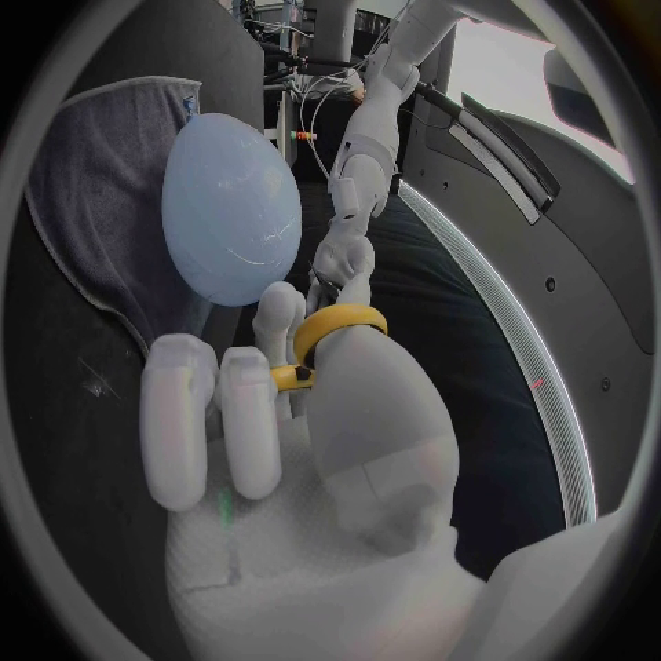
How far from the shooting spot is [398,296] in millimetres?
1132

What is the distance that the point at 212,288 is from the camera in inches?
6.48

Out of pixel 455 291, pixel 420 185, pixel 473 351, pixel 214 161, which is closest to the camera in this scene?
pixel 214 161

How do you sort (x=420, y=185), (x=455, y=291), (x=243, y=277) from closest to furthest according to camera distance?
(x=243, y=277), (x=455, y=291), (x=420, y=185)

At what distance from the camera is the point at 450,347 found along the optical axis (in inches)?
37.20

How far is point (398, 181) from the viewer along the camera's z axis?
2485 mm

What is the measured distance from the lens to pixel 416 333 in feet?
3.194

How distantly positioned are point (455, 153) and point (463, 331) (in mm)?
1542

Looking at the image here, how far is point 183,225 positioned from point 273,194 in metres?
0.085

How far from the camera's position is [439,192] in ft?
5.457

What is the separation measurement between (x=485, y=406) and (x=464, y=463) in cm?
31.7

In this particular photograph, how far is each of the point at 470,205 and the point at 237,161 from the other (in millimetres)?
2014

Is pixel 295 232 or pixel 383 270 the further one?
pixel 383 270

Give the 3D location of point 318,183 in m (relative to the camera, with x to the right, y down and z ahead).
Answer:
(-0.107, -1.678, 2.336)

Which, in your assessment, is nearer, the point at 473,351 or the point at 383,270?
the point at 473,351

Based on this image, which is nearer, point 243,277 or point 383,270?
point 243,277

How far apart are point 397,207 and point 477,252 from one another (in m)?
1.311

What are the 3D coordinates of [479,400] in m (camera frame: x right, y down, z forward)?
(0.823, 0.301, 0.763)

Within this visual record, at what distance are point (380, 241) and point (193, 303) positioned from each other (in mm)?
1582

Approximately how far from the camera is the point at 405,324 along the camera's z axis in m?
1.007

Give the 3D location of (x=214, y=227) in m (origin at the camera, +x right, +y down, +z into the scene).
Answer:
(-0.096, -0.070, 0.132)

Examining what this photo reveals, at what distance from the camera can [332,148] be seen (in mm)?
2137

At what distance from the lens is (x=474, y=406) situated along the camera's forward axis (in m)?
0.742
